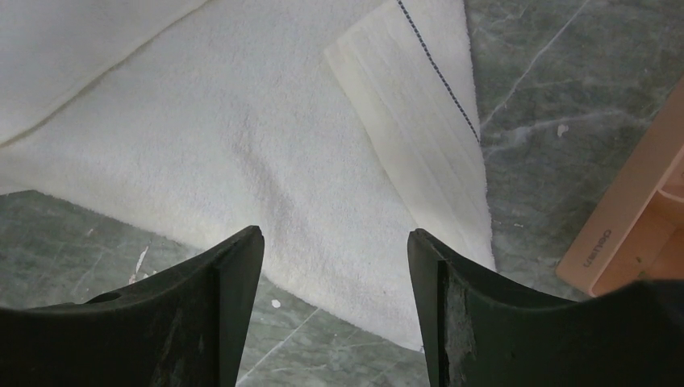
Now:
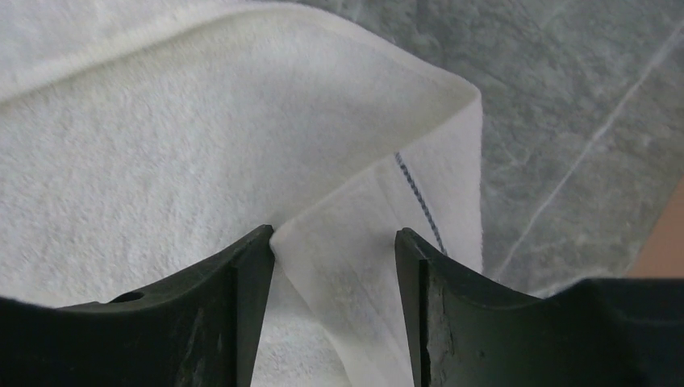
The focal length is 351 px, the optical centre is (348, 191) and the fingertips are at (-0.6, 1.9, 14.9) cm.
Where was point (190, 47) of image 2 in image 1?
out of view
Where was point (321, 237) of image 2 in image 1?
[357, 46]
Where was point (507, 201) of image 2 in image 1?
[507, 46]
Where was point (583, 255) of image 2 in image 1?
[594, 96]
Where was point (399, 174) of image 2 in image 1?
[401, 11]
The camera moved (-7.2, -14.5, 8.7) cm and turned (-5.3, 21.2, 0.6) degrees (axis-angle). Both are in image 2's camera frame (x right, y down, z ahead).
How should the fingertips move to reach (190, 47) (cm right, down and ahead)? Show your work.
Same point in image 1: out of view, so can't triangulate
Depth: about 13.2 cm
Right of the camera = (x - centre x) * depth / focal length = (190 - 348) * 13.2 / 351 = -5.9 cm
Down from the camera = (y - centre y) * depth / focal length = (47 - 191) * 13.2 / 351 = -5.4 cm
Offset = (right, down, depth) - fingertips = (-5.9, -5.4, 13.2) - (-0.6, 1.9, 14.9) = (-5.3, -7.3, -1.7) cm
Would closing now pinch that exact spot? no
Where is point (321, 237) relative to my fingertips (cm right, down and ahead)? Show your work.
Same point in image 1: (357, 46)
Lens distortion: small
Without the rotation = (357, 46) rotated by (5.3, -21.2, -0.6) degrees = (217, -4)
Shift in y = -4 - 237 = -241 px
Pixels from centre = -4 - 191 = -195 px
Depth = (focal length * move down - pixels from centre * move ahead) / shift = (351 * (-14.5) - (-195) * 8.7) / (-241) = (-5089.5 - (-1696.5)) / (-241) = -3393 / (-241) = 14.1 cm
Right of the camera = (x - centre x) * depth / focal length = (321 - 348) * 14.1 / 351 = -1.1 cm
Down from the camera = (y - centre y) * depth / focal length = (237 - 191) * 14.1 / 351 = 1.8 cm
Offset = (right, down, depth) - fingertips = (-1.1, 1.8, 14.1) - (-0.6, 1.9, 14.9) = (-0.5, -0.1, -0.8) cm
Would closing now pinch that exact spot? yes
